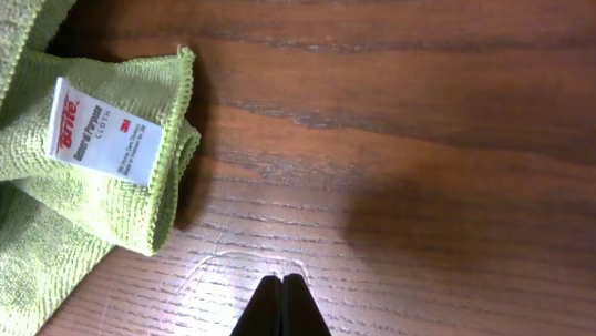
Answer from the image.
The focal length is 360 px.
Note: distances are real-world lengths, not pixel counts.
Operator: Straight-line distance, the point at <53, 308> to the point at <55, 291>?
Robot: 1.0 centimeters
Operator: distance camera the point at <53, 308>
A: 8.4 centimeters
B: 15.2 centimeters
Robot: B
Operator: Find the difference in distance from the camera, the point at <82, 308> versus the point at <93, 219>.
A: 9.5 centimeters
B: 2.5 centimeters
C: 4.9 centimeters
Robot: B
